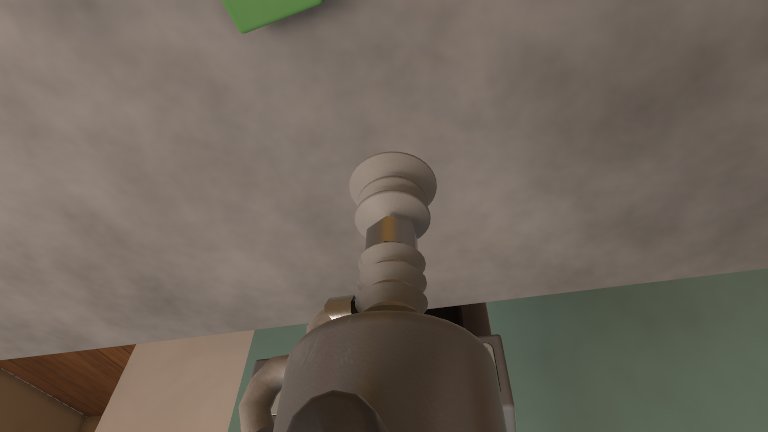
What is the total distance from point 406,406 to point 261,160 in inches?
10.96

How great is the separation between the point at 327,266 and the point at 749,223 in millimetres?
349

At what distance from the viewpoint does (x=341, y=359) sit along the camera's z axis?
0.219 ft

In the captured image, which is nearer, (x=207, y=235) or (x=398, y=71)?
(x=398, y=71)

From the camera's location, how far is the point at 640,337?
130.4cm

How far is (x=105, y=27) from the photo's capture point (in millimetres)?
251

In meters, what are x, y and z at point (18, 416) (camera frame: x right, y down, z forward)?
(-1.914, 1.050, 2.281)

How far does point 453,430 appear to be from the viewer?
60 mm

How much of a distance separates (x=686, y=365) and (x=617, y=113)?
126.3 centimetres

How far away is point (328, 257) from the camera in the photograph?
0.388 metres

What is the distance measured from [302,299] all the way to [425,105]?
0.242 m

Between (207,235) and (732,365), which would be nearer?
(207,235)

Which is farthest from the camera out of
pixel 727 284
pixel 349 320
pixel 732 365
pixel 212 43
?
pixel 727 284

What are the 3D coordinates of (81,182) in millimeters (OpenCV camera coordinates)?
(-231, -26, 333)

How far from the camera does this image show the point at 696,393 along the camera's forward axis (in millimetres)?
1164

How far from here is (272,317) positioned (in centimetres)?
45.7

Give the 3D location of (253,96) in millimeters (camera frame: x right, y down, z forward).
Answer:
(-84, -77, 279)

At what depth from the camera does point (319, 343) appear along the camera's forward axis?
71 millimetres

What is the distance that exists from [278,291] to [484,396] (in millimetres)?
379

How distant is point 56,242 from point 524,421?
121.0cm

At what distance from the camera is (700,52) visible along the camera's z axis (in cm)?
25.3

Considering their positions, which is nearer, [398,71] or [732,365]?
[398,71]

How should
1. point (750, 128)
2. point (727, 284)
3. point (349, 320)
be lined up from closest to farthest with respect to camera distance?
point (349, 320) → point (750, 128) → point (727, 284)
